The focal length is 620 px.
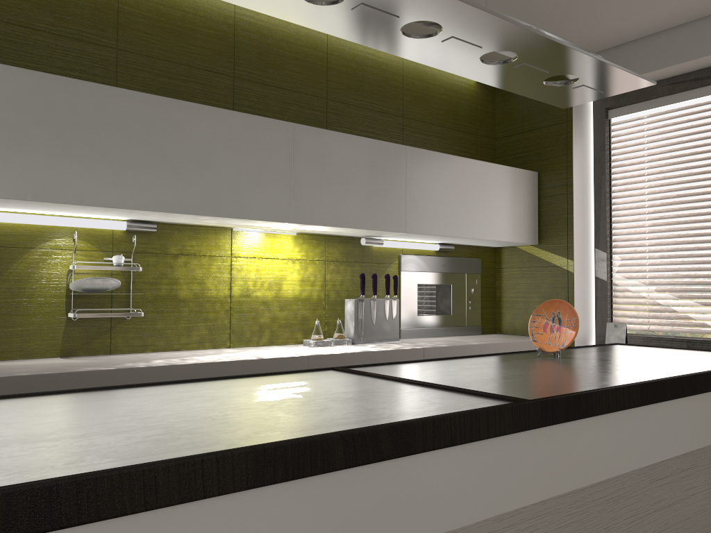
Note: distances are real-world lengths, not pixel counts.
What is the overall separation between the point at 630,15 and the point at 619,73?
55.3 inches

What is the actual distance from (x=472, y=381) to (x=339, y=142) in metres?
1.58

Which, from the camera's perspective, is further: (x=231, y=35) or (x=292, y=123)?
(x=231, y=35)

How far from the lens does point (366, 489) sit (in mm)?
935

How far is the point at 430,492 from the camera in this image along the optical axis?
1.02 m

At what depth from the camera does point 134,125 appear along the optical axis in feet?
7.26

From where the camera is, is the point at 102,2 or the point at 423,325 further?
the point at 423,325

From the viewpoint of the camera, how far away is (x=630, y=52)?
3.25 metres

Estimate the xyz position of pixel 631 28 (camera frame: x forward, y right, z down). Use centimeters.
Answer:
(307, 138, -119)

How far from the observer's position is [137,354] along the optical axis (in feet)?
8.18

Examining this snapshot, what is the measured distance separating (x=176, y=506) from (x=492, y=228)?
2.86 metres

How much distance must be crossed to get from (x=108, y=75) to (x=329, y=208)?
3.44 ft

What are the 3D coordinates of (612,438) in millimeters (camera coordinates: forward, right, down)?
(1357, 565, 379)

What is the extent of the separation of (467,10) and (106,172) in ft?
4.51

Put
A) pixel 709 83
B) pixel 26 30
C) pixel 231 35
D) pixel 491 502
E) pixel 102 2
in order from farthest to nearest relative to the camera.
pixel 709 83 > pixel 231 35 > pixel 102 2 > pixel 26 30 > pixel 491 502

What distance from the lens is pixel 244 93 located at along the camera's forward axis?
2.86m

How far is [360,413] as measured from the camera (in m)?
1.08

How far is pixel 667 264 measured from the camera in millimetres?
3246

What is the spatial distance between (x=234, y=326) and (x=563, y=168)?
6.81 ft

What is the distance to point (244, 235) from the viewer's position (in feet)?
9.31

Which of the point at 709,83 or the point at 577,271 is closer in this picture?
the point at 709,83

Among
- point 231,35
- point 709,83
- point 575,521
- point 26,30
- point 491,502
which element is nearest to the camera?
point 491,502

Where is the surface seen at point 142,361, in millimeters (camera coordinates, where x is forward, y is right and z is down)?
(2248, -777, 346)
